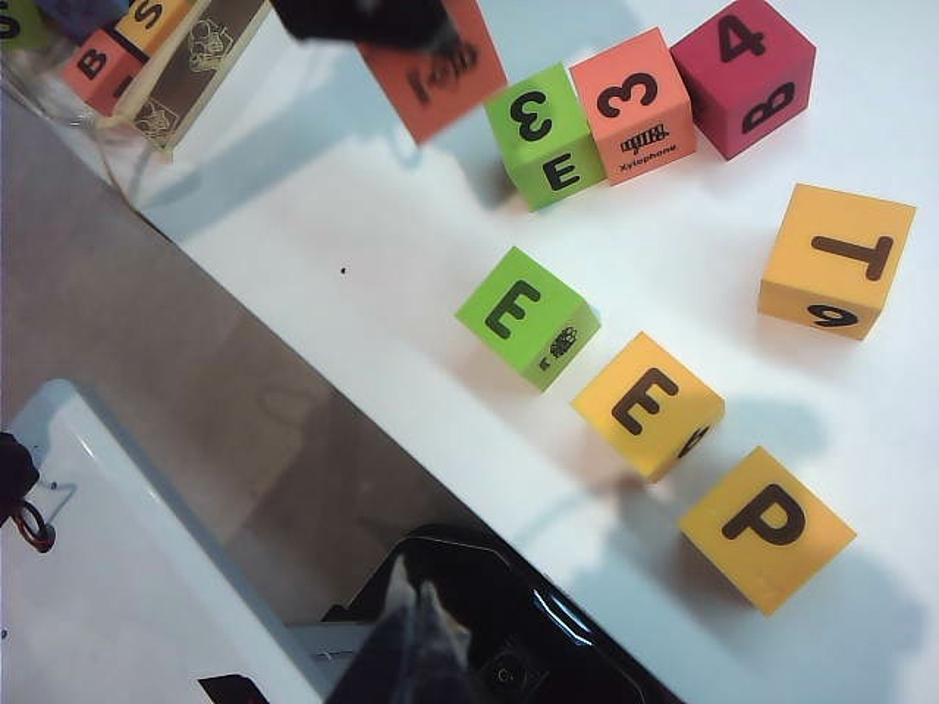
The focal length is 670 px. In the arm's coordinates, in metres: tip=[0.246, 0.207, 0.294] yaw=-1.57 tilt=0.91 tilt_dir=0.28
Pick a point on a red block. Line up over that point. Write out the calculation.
Red block: pixel (744, 65)
Where the gripper would land: (645, 583)
Offset right in the image ~ 0.069 m
Offset up in the image ~ 0.246 m
Image right, in the arm's axes = (cos(yaw), sin(yaw)) = (cos(-1.57), sin(-1.57)) = (0.001, -1.000)
Image up, in the arm's axes = (-sin(yaw), cos(yaw)) = (1.000, 0.001)
Move = offset right * image right + offset up * image up = 0.069 * (0.001, -1.000) + 0.246 * (1.000, 0.001) = (0.246, -0.069) m
Goal = tip + move = (0.246, 0.207) + (0.246, -0.069) = (0.492, 0.138) m
Length of the move = sqrt(0.246**2 + (-0.069)**2) = 0.255 m
Already lined up (within 0.02 m)? 0.255 >= 0.02, so no
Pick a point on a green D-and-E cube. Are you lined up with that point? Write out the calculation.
Green D-and-E cube: pixel (523, 311)
Where the gripper would land: (645, 583)
Offset right in the image ~ -0.047 m
Offset up in the image ~ 0.131 m
Image right, in the arm's axes = (cos(yaw), sin(yaw)) = (cos(-1.57), sin(-1.57)) = (0.001, -1.000)
Image up, in the arm's axes = (-sin(yaw), cos(yaw)) = (1.000, 0.001)
Move = offset right * image right + offset up * image up = -0.047 * (0.001, -1.000) + 0.131 * (1.000, 0.001) = (0.131, 0.047) m
Goal = tip + move = (0.246, 0.207) + (0.131, 0.047) = (0.377, 0.254) m
Length of the move = sqrt(0.131**2 + 0.047**2) = 0.139 m
Lined up (within 0.02 m)? 0.139 >= 0.02, so no
